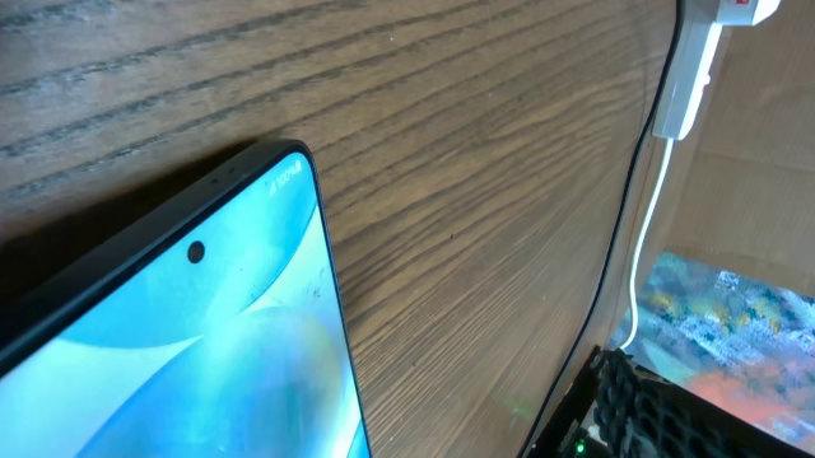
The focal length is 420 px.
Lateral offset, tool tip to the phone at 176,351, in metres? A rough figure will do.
left by 0.04 metres
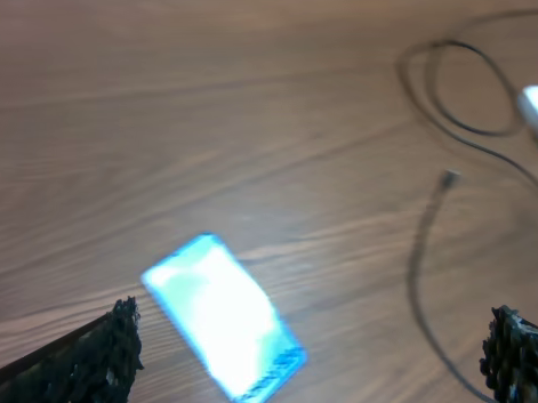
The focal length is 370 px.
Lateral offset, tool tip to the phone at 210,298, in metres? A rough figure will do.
left by 0.10 metres
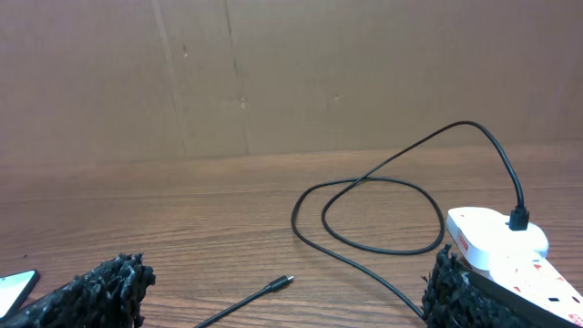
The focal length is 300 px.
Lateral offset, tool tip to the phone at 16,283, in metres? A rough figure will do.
left by 0.33 metres
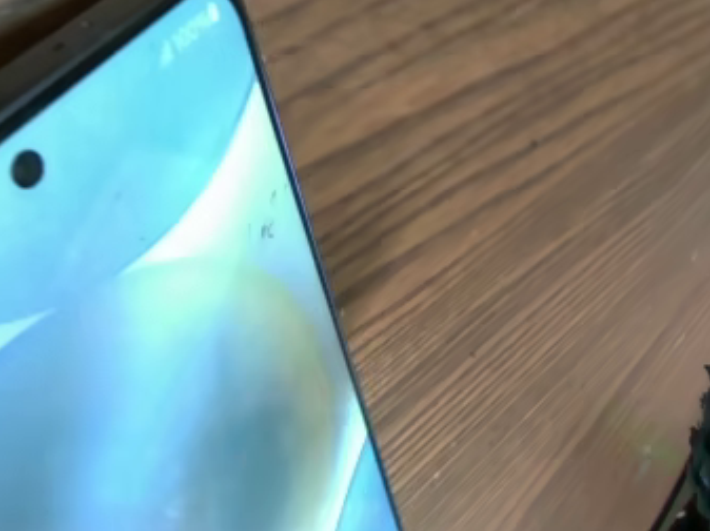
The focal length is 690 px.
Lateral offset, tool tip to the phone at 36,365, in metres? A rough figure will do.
left by 0.04 metres
